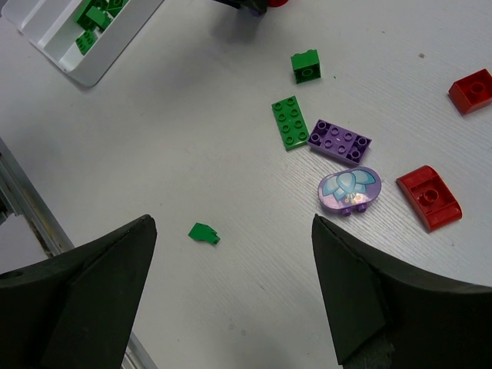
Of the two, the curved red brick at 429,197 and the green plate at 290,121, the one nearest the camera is the curved red brick.
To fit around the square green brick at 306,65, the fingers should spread 0.032 meters.
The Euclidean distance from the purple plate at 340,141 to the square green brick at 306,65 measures 0.100 meters.
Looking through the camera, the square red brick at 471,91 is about 0.304 meters away.
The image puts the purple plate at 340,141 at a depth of 0.335 meters.
